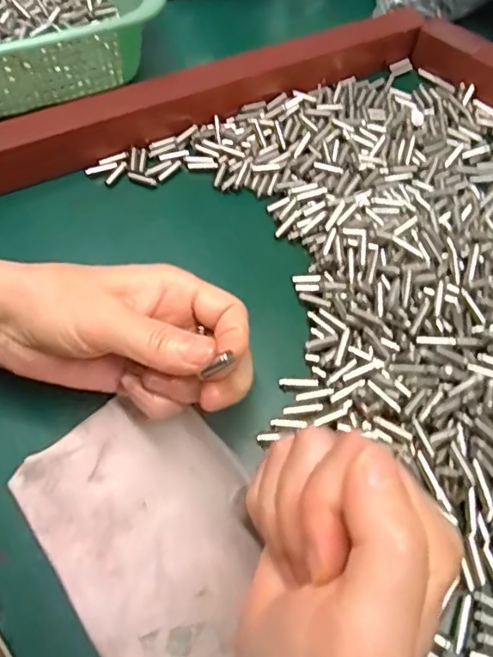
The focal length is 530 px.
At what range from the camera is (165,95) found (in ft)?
1.128

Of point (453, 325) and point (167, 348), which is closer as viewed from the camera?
point (167, 348)

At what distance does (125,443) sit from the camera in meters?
0.284

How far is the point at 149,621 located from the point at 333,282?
0.183m

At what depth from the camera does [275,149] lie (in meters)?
0.370

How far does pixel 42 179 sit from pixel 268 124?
0.541 ft

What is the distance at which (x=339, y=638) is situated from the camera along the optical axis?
14.9 cm

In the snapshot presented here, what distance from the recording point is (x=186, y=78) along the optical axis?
1.136 ft

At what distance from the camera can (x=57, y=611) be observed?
26.0 centimetres

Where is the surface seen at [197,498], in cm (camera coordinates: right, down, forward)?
(-2.2, 7.5, 27.5)

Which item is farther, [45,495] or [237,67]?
[237,67]

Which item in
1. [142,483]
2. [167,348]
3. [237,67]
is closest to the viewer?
[167,348]

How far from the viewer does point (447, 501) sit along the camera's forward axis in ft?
0.883

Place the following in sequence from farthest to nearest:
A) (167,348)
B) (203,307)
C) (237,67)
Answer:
(237,67), (203,307), (167,348)

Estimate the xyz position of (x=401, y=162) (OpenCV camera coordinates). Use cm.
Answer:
(11.2, -12.1, 36.2)

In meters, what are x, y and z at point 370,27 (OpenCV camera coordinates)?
(0.099, -0.243, 0.382)

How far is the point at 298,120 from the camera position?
378 millimetres

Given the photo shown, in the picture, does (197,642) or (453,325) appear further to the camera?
(453,325)

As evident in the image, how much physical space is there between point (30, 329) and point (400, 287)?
0.192m

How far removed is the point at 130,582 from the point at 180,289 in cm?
12.8

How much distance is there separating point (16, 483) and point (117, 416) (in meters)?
0.052

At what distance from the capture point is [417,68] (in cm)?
40.5

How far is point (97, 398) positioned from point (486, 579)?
202mm
